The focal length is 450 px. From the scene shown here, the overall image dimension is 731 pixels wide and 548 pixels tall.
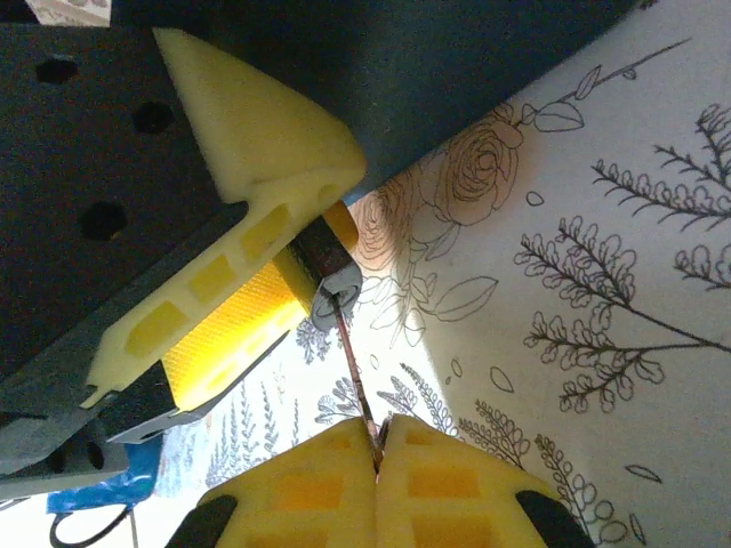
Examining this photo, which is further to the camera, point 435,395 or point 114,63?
point 435,395

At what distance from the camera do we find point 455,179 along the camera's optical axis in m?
0.111

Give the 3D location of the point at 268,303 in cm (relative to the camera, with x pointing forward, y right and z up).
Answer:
(10.1, -2.2, -0.7)

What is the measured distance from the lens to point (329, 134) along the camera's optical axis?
86 millimetres

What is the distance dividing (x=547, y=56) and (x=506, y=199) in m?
0.029

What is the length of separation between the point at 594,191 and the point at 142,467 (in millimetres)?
457

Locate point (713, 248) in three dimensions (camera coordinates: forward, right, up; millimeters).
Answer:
(61, 48, 4)

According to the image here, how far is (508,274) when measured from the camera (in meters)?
0.092

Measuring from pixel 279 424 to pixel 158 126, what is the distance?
0.146 meters

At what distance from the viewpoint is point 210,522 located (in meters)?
0.058

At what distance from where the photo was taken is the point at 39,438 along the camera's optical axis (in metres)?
0.063

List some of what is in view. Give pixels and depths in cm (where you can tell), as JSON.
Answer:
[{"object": "thin key", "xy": [356, 383]}, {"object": "dark padlock", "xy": [329, 275], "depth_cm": 8.5}]

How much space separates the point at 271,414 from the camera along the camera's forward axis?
195 mm

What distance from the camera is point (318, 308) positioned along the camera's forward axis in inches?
3.68

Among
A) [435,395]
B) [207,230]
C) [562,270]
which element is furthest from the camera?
[435,395]

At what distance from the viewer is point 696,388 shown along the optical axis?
61 millimetres

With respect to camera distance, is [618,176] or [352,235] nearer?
[618,176]
